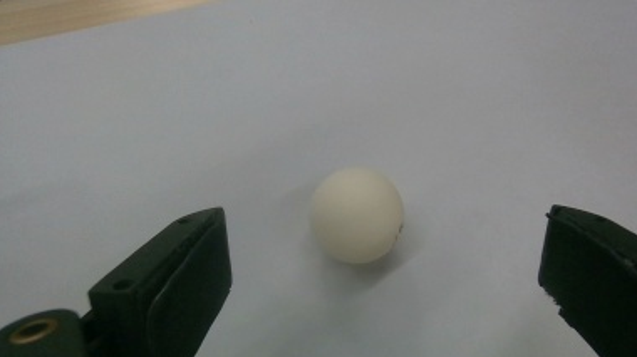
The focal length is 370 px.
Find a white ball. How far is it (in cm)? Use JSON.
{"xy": [357, 205], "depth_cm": 13.8}
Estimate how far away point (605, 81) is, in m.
0.262
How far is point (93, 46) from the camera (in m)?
0.229
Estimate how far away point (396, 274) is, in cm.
16.2
